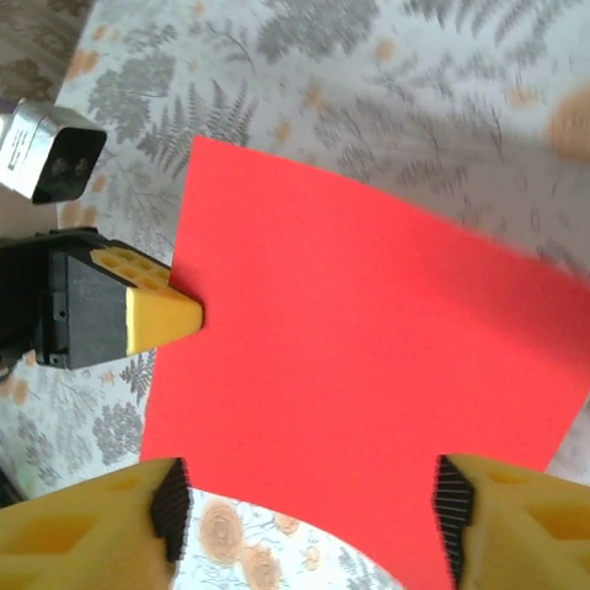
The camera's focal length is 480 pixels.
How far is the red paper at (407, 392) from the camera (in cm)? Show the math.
True size: about 19.5 cm
Opposite edges: (172, 280), (549, 461)
Size in the image = sqrt((549 - 172)^2 + (461 - 280)^2) = 418 px
Distance from the camera = focal length * true size / size in the image = 480 * 19.5 / 418 = 22.4 cm
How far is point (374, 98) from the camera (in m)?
0.335
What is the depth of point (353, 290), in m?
0.222
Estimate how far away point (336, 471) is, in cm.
24.9
